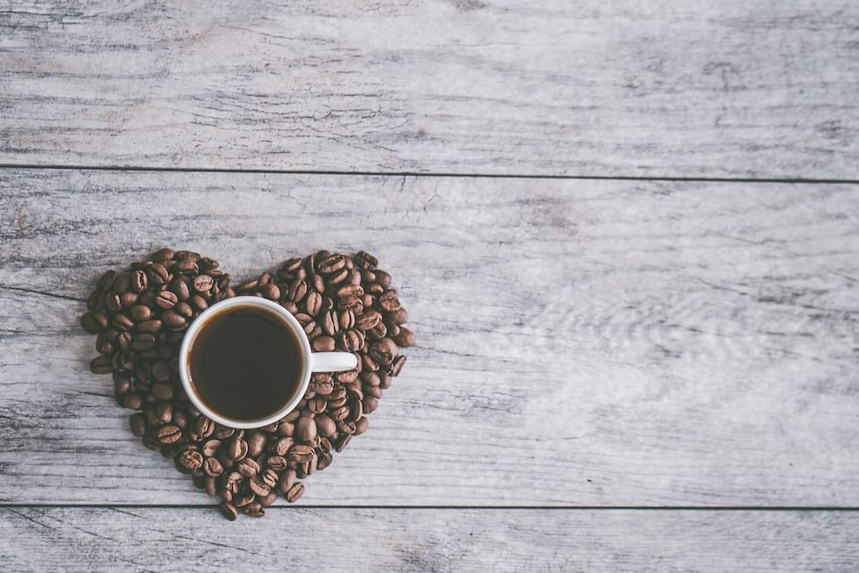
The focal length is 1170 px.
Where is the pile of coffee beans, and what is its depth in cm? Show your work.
Location: (276, 447)
Edges: (91, 363), (399, 369)
Span in the image = sqrt((399 - 91)^2 + (369 - 363)^2) = 308 px
Real span: about 15.4 cm
Distance from the camera = focal length * real span / span in the image = 1170 * 15.4 / 308 = 58.5 cm
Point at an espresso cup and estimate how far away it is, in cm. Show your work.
Location: (250, 363)
Edges: (179, 363), (356, 359)
Span in the image = sqrt((356 - 179)^2 + (363 - 359)^2) = 177 px
Real span: about 8.5 cm
Distance from the camera = focal length * real span / span in the image = 1170 * 8.5 / 177 = 56.2 cm
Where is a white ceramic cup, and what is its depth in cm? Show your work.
Location: (302, 342)
Edges: (179, 357), (356, 361)
Span in the image = sqrt((356 - 179)^2 + (361 - 357)^2) = 177 px
Real span: about 8.4 cm
Distance from the camera = focal length * real span / span in the image = 1170 * 8.4 / 177 = 55.5 cm
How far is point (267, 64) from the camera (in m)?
0.61
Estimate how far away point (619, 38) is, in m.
0.62
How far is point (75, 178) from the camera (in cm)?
59.9
